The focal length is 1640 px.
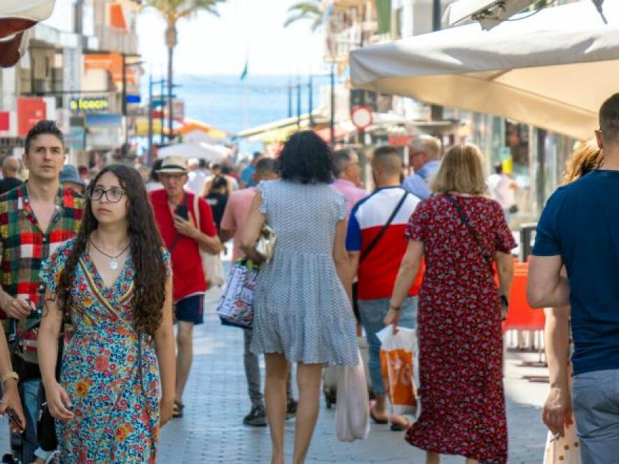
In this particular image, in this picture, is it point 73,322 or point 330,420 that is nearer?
point 73,322

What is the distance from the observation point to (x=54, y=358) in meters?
6.41

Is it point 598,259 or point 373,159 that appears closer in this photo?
point 598,259

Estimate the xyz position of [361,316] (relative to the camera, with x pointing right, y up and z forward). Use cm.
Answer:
(36, -59, 1135)

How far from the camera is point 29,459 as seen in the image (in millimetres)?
6823

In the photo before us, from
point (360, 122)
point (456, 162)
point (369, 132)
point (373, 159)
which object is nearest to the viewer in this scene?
point (456, 162)

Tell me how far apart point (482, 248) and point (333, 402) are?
3.86 meters

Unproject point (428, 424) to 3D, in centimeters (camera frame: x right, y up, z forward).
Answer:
(64, -104, 885)

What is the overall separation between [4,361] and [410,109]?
166 ft

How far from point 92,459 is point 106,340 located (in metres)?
0.47

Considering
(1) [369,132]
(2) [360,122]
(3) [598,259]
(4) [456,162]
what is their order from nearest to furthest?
(3) [598,259] < (4) [456,162] < (2) [360,122] < (1) [369,132]

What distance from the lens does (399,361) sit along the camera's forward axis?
30.9ft

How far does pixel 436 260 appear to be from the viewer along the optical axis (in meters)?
8.75

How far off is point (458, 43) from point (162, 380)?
2.49 meters

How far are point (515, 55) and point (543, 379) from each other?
671 cm

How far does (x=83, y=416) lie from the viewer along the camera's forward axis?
635cm

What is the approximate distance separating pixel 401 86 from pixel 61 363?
15.7 ft

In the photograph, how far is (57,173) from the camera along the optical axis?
8.25 m

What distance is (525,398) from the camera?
12925mm

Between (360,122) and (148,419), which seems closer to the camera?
(148,419)

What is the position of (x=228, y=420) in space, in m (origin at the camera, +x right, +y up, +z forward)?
(-0.58, -1.36, 11.78)

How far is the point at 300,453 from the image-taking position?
9.16 meters

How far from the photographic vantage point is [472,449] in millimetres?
8686
